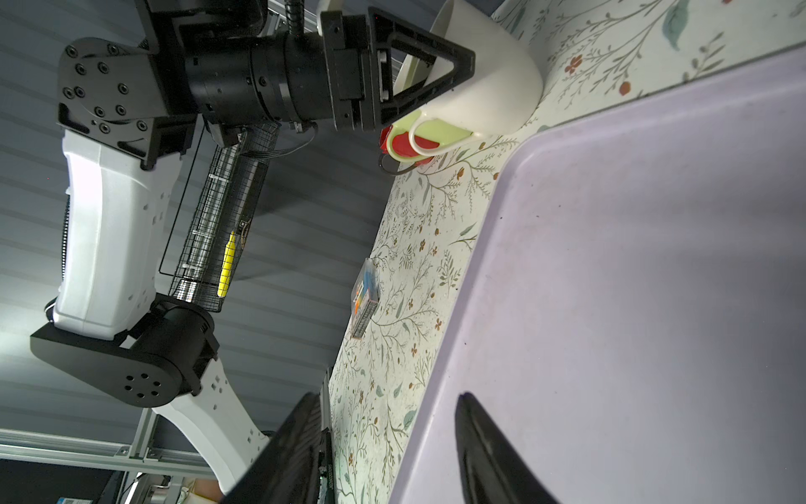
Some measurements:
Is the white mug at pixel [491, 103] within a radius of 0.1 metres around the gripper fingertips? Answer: no
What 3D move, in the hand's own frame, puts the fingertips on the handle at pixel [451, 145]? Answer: Travel 0.09 metres to the right, 0.03 metres up and 0.33 metres forward.
